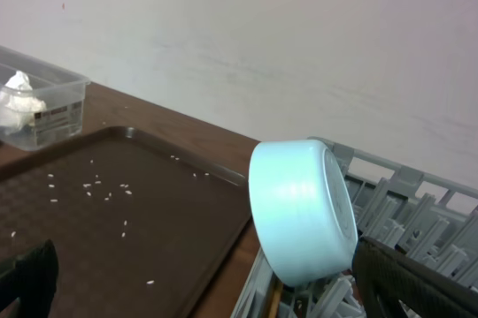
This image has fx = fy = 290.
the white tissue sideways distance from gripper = 0.26 m to the left
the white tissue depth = 0.38 m
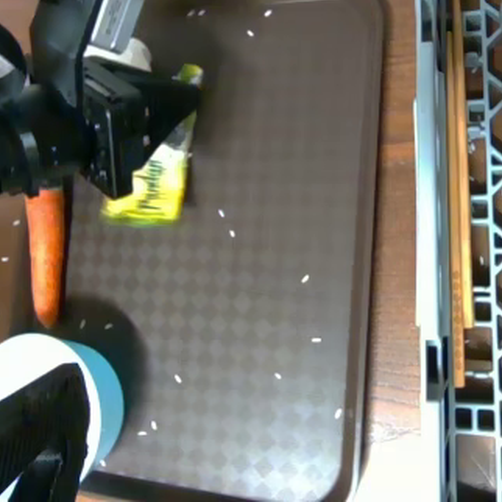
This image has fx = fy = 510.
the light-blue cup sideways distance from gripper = 0.21 m to the left
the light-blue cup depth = 0.37 m
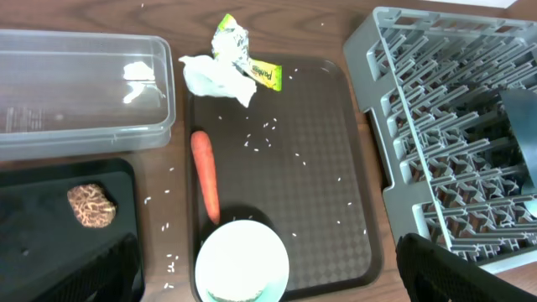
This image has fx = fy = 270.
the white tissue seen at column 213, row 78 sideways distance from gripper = 0.09 m to the left
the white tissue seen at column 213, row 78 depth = 0.44 m
